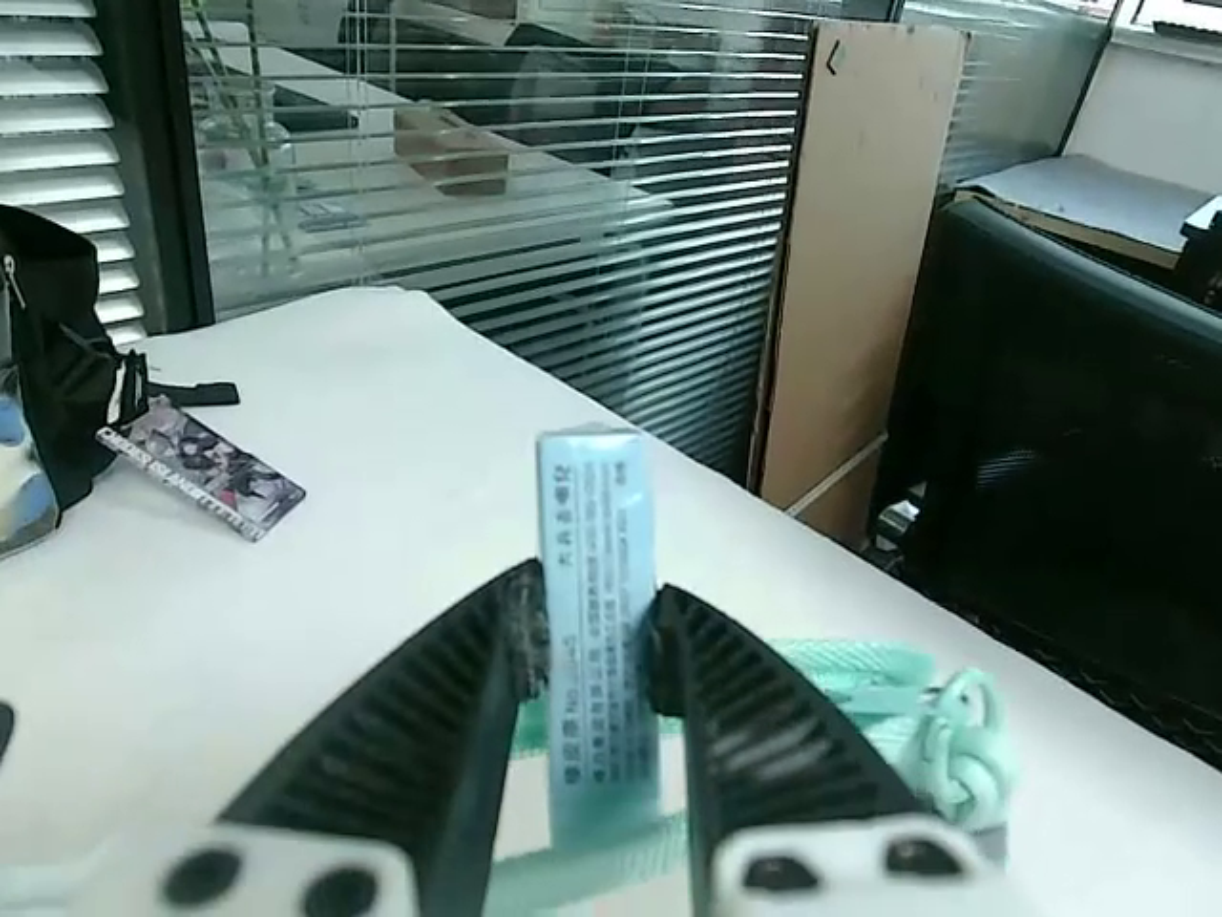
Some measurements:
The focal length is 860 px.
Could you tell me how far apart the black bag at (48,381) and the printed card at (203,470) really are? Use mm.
86
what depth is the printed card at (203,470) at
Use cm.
47.0
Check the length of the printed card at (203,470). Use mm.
92
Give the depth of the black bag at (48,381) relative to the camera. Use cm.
41.2
